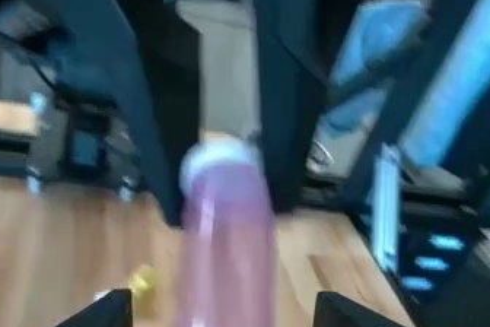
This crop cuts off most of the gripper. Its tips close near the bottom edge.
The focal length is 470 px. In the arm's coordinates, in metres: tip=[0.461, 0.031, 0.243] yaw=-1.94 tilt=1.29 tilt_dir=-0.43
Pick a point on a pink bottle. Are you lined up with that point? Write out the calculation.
Pink bottle: at (236, 248)
Where the gripper would land if lowered straight down: (233, 313)
Error right in the picture: about -0.003 m
Error up in the picture: about 0.007 m
Picture right, in the arm's axes = (cos(yaw), sin(yaw)) = (cos(-1.94), sin(-1.94)) = (-0.361, -0.933)
Picture up, in the arm's axes = (-sin(yaw), cos(yaw)) = (0.933, -0.361)
Move = error right * picture right + error up * picture up = -0.003 * (-0.361, -0.933) + 0.007 * (0.933, -0.361) = (0.008, 0.000) m
Target = tip + move = (0.461, 0.031) + (0.008, 0.000) = (0.469, 0.031) m
Length of the move = sqrt(0.008^2 + 0.000^2) = 0.008 m
Lined up (within 0.02 m)? 0.008 < 0.02, so yes
